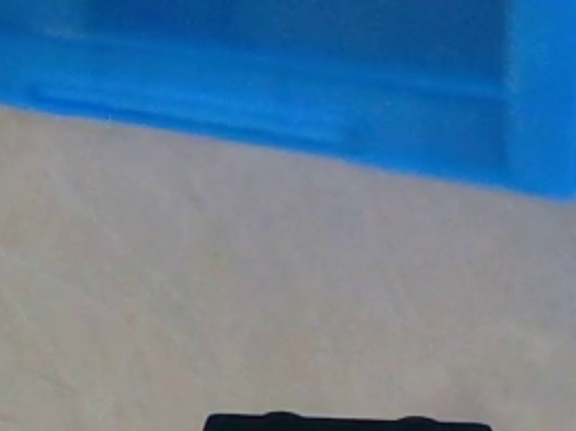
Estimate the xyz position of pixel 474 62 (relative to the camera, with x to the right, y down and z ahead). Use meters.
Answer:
(0.044, -0.035, 0.196)

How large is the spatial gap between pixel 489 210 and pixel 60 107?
3.94 inches

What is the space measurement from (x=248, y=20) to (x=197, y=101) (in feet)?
0.19

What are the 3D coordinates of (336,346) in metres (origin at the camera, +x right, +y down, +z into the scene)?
(0.013, 0.034, 0.215)

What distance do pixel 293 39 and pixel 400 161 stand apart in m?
0.07

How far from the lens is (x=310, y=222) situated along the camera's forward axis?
0.22 meters

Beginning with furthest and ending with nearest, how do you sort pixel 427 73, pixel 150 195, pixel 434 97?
pixel 150 195
pixel 427 73
pixel 434 97

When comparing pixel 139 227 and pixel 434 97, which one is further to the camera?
pixel 139 227

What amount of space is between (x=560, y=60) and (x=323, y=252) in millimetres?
114

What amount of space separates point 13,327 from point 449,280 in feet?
0.43

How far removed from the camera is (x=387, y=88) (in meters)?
0.15

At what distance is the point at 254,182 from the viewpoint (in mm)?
222

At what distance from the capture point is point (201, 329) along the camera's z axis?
0.752 ft

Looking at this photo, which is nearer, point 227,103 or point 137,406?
point 227,103

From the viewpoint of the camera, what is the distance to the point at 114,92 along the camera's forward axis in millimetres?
172

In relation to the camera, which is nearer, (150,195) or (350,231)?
(350,231)

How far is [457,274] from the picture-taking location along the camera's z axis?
20.3 cm

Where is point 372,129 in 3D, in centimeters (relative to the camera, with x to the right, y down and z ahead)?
(1.5, -1.5, 15.2)

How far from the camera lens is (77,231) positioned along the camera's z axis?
242mm

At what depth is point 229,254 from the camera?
0.23 m

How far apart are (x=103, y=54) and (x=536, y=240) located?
106mm

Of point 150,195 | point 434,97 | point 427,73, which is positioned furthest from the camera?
point 150,195

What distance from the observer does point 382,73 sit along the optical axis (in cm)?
20.5
